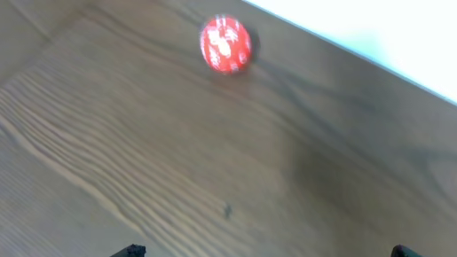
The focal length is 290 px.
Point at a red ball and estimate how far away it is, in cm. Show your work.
Location: (224, 35)
Opposite edges: (200, 44), (251, 44)
Size in pixels = 251 - 200 = 51 px
True size ~ 6.6 cm
Depth = focal length * true size / size in pixels = 290 * 6.6 / 51 = 37.5 cm
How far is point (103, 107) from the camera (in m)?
0.38
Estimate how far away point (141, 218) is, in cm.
33.0
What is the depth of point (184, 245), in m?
0.32
